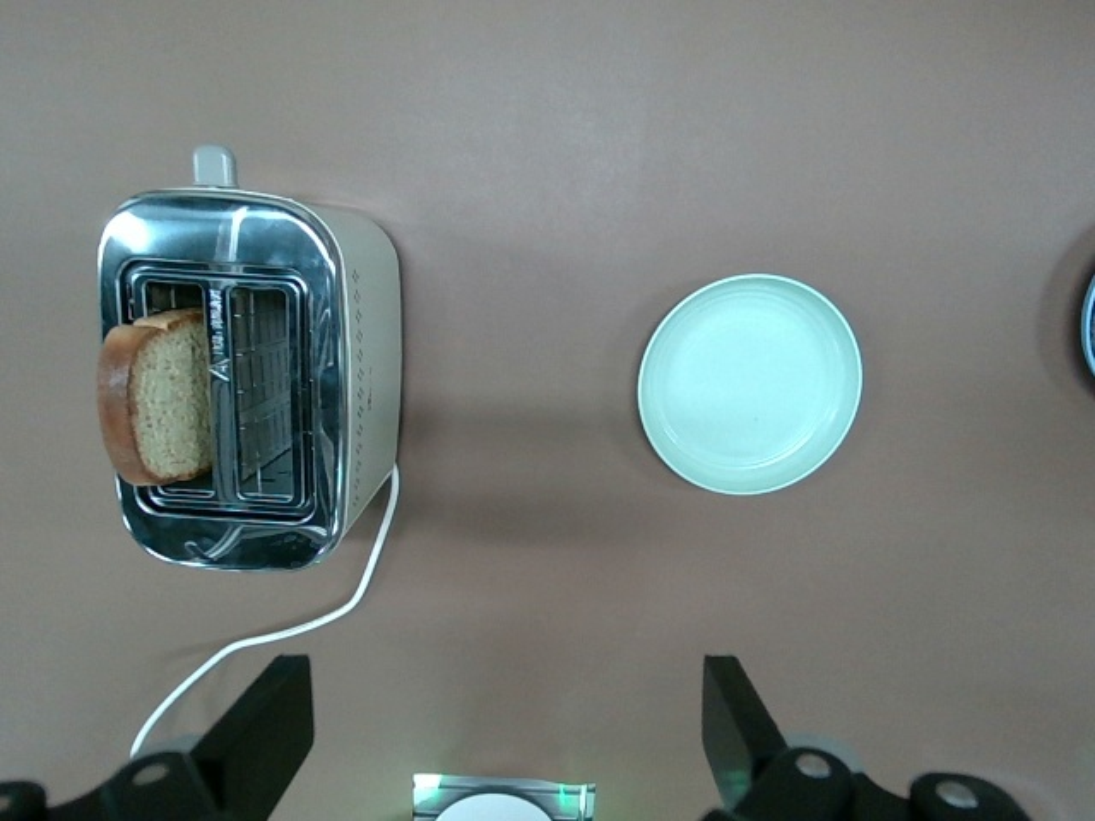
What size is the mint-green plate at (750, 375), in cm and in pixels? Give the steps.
Actual size ≈ 19.9 cm
Edge pixels: (639, 383), (861, 383)
Apparent size = 861 - 639 = 222 px
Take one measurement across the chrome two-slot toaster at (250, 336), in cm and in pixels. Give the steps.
Actual size ≈ 24.5 cm
Edge pixels: (250, 192), (250, 568)
Apparent size = 568 - 192 = 376 px
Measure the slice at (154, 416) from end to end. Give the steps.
Actual size ≈ 10.2 cm
Edge pixels: (150, 317), (157, 484)
Apparent size = sqrt((157 - 150)^2 + (484 - 317)^2) = 167 px
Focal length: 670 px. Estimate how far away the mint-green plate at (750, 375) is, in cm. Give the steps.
Distance = focal length * actual size / apparent size = 670 * 19.9 / 222 = 60.1 cm
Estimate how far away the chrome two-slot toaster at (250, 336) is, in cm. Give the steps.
Distance = focal length * actual size / apparent size = 670 * 24.5 / 376 = 43.7 cm
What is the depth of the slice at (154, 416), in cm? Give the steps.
Distance = focal length * actual size / apparent size = 670 * 10.2 / 167 = 40.9 cm
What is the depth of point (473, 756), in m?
0.700
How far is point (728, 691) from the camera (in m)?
0.131
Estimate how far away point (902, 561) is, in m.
0.649
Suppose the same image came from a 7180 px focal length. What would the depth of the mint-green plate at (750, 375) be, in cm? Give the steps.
Distance = focal length * actual size / apparent size = 7180 * 19.9 / 222 = 643.6 cm
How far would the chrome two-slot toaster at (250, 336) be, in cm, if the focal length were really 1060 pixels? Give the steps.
Distance = focal length * actual size / apparent size = 1060 * 24.5 / 376 = 69.1 cm
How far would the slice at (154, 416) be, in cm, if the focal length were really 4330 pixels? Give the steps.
Distance = focal length * actual size / apparent size = 4330 * 10.2 / 167 = 264.5 cm
